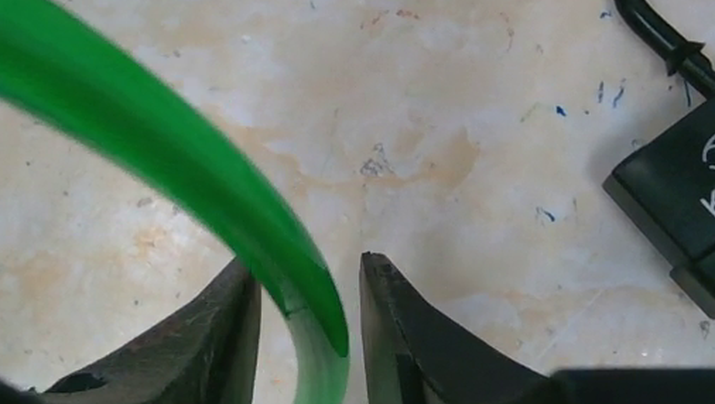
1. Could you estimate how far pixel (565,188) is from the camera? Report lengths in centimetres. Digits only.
19.6
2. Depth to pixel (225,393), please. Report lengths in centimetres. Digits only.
8.6
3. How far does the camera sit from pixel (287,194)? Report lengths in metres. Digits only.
0.213
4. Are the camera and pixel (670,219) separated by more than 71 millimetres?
yes
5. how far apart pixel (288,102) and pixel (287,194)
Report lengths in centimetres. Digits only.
3.3
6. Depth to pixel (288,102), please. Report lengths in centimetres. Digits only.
21.8
